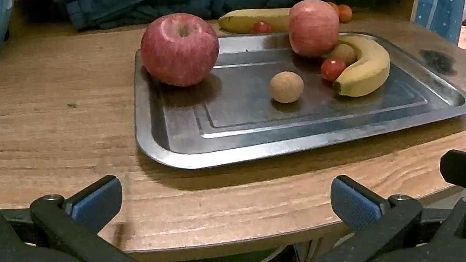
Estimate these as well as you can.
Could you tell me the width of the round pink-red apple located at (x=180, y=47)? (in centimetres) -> Something like 6.4 cm.
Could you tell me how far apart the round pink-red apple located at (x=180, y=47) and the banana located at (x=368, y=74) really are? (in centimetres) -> Estimated: 16.0 cm.
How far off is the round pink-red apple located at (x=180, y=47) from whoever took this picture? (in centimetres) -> Its depth is about 25.0 cm.
